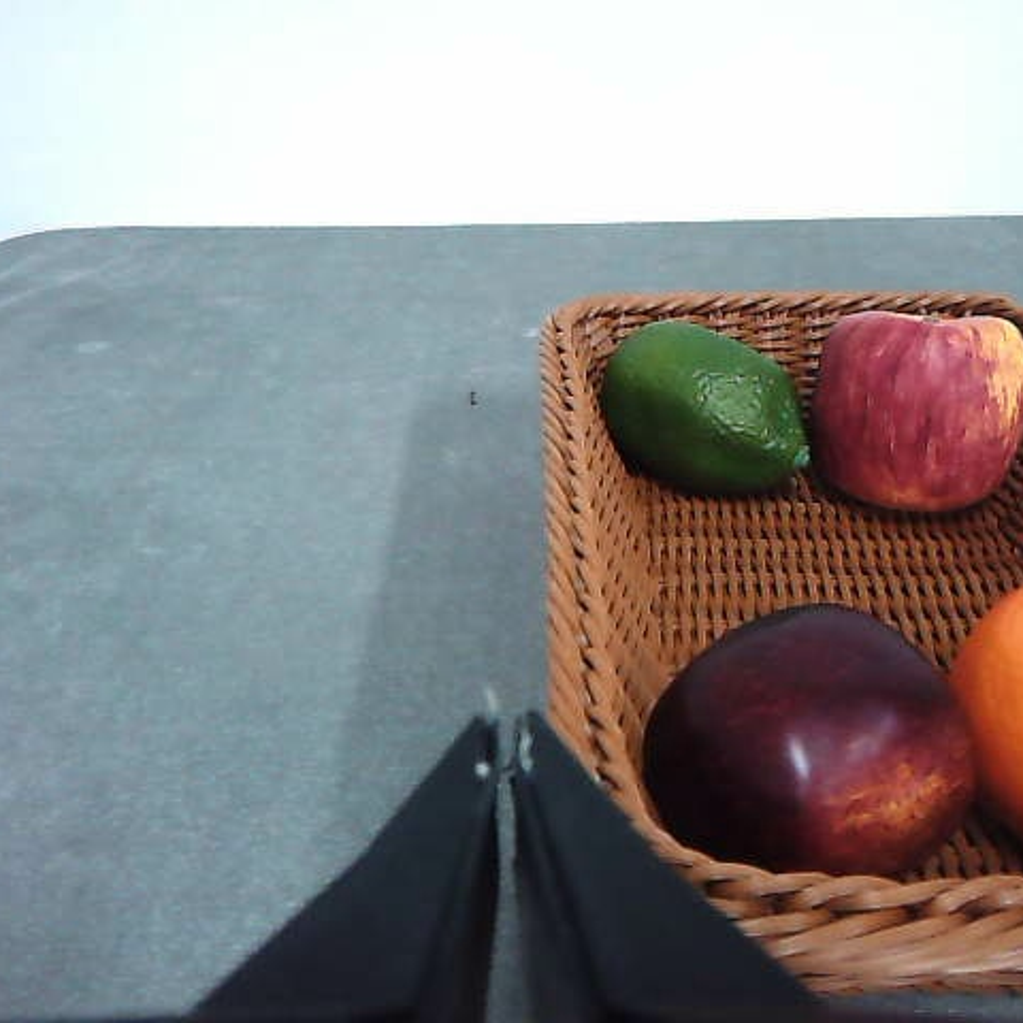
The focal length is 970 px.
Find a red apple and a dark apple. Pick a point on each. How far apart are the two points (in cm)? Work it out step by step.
Red apple: pixel (921, 395), depth ≈ 31.8 cm
Dark apple: pixel (808, 747), depth ≈ 19.3 cm
Gap across the image ≈ 11.3 cm
Depth gap = 31.8 - 19.3 = 12.5 cm
Straight-line distance = sqrt(gap across the image^2 + depth gap^2) = sqrt(11.3^2 + 12.5^2) = 16.9 cm
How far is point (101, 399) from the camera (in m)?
0.473
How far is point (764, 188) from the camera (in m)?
0.701
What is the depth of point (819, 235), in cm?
67.6
